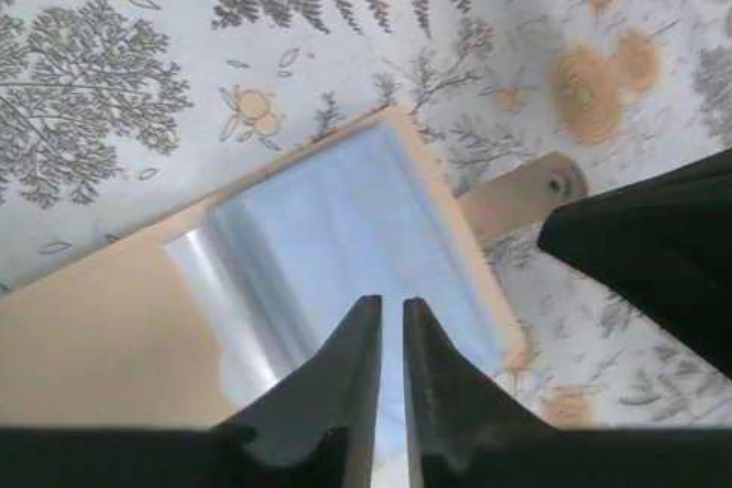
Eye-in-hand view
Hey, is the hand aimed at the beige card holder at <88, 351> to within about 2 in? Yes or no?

no

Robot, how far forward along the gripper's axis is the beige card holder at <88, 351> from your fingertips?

around 0.007 m

